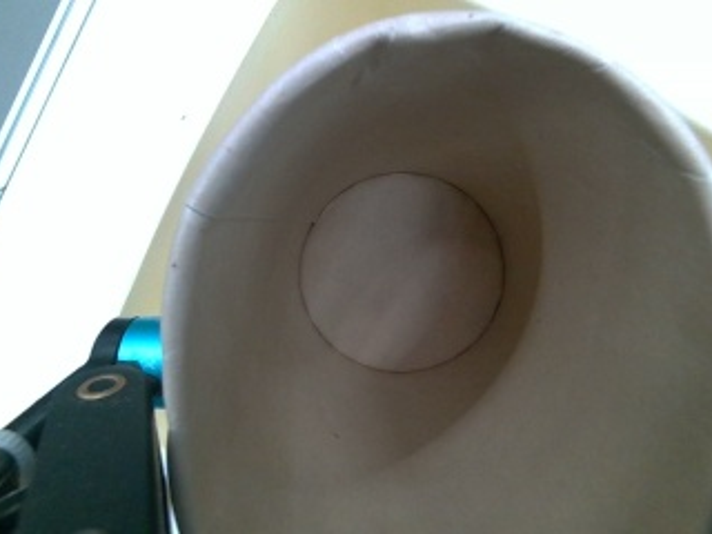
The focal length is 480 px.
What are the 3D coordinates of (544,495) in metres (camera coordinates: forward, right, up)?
(0.085, 0.034, -0.041)

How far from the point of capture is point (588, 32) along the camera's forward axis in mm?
253

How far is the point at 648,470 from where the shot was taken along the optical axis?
0.070 meters

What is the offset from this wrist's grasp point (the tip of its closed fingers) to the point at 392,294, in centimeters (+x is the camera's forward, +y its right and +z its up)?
(4.9, 0.0, -0.2)

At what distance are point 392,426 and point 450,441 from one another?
0.73 inches

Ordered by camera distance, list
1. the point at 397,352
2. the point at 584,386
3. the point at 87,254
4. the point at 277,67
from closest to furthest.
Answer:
the point at 584,386 → the point at 397,352 → the point at 277,67 → the point at 87,254

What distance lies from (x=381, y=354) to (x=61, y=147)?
0.819ft

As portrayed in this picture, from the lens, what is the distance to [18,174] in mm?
301

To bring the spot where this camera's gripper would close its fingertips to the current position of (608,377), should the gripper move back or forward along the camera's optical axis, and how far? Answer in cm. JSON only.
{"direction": "back", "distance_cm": 3.1}

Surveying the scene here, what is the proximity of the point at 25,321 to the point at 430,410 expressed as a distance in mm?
279

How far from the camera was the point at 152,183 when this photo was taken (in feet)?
0.933

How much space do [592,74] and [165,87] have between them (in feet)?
0.903

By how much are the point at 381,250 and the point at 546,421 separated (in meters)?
0.080

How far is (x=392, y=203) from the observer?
15.7 cm

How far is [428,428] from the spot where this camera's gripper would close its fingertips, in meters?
0.036

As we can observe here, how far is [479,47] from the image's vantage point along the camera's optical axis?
0.200ft

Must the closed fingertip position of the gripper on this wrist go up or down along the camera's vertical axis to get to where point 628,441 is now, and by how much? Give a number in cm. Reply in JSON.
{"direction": "down", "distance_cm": 2.0}

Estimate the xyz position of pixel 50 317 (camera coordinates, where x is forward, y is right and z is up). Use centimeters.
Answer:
(29.7, -18.7, -3.1)

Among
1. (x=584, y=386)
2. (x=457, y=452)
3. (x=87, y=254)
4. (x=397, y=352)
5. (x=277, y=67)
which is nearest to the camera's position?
(x=584, y=386)

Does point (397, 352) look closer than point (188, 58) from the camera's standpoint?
Yes

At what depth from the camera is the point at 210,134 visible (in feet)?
0.910

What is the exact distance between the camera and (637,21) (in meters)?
0.250

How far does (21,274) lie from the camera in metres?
0.300

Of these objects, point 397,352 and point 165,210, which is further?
point 165,210

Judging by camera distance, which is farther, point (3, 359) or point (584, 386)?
point (3, 359)

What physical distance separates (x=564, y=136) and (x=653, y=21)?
0.240 meters

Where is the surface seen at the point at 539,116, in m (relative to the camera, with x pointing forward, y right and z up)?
(0.075, 0.029, 0.024)
